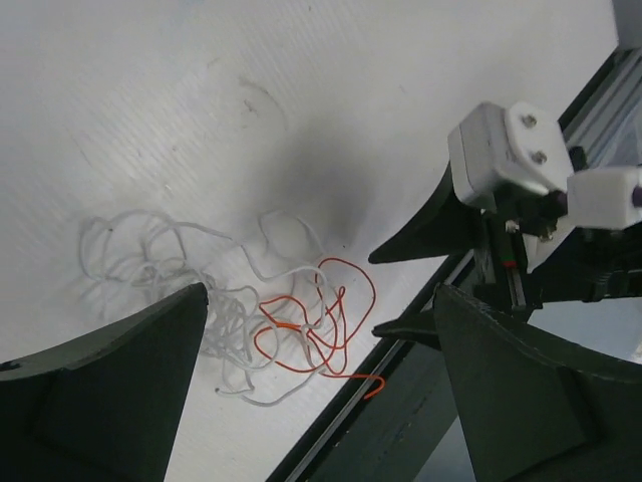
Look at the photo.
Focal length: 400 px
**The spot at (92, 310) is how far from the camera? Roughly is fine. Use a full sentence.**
The depth of the spot at (92, 310) is 23 cm.

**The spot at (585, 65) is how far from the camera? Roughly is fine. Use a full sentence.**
The depth of the spot at (585, 65) is 49 cm.

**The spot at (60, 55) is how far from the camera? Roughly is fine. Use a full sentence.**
The depth of the spot at (60, 55) is 20 cm.

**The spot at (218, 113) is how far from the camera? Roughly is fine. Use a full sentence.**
The depth of the spot at (218, 113) is 25 cm.

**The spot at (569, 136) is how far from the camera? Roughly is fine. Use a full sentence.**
The depth of the spot at (569, 136) is 50 cm.

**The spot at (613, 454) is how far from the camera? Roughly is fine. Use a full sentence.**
The depth of the spot at (613, 454) is 6 cm.

